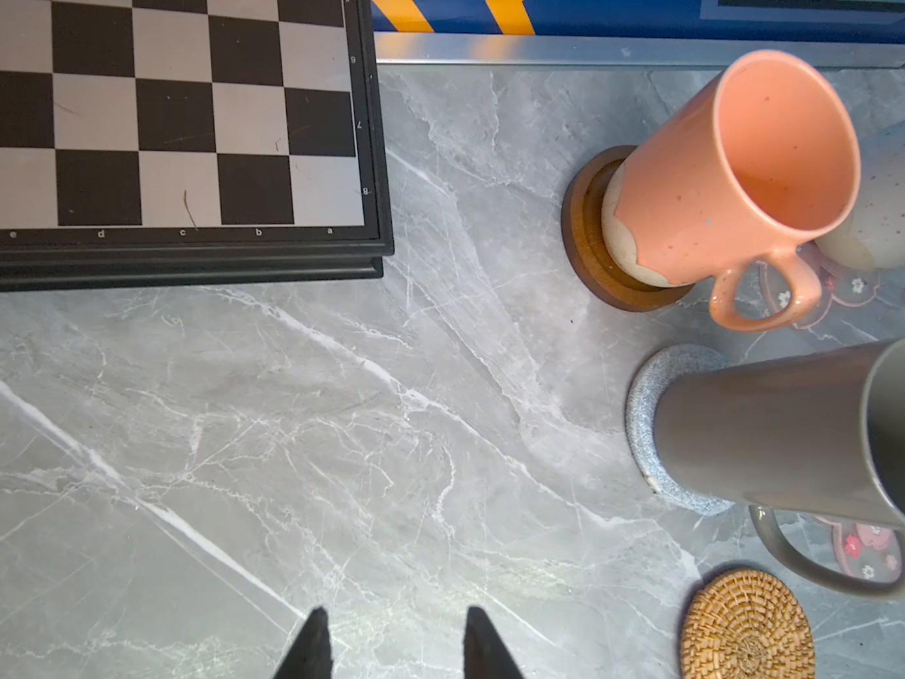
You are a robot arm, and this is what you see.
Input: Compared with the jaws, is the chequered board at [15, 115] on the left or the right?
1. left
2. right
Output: 1
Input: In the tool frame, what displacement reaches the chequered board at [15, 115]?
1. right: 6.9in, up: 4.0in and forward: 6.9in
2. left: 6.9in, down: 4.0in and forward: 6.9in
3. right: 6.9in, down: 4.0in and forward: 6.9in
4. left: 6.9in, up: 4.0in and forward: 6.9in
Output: 4
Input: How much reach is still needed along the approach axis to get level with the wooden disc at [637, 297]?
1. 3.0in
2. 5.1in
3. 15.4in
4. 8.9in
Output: 4
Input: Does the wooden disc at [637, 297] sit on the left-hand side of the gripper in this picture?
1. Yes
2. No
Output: 2
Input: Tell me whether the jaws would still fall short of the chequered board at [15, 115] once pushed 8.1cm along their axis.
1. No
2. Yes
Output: 2
